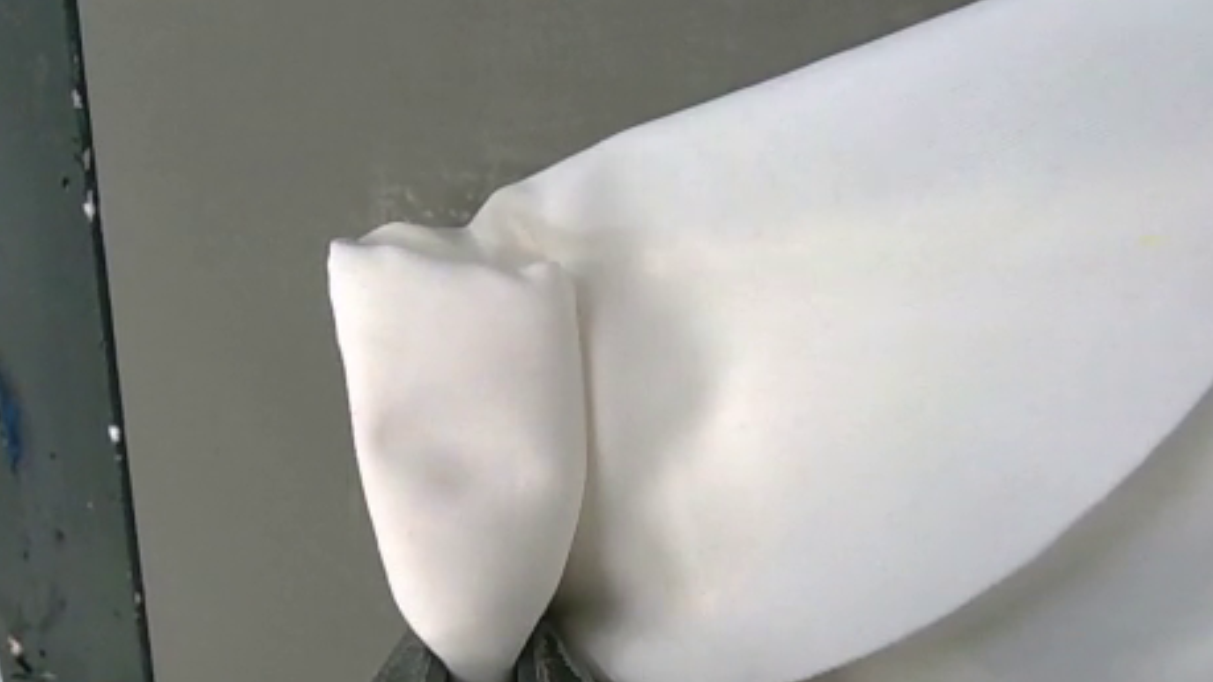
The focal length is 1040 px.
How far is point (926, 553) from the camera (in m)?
0.102
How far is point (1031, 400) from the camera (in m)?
0.092
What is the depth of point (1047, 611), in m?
0.097
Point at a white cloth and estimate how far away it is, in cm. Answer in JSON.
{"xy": [759, 381], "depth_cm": 11.1}
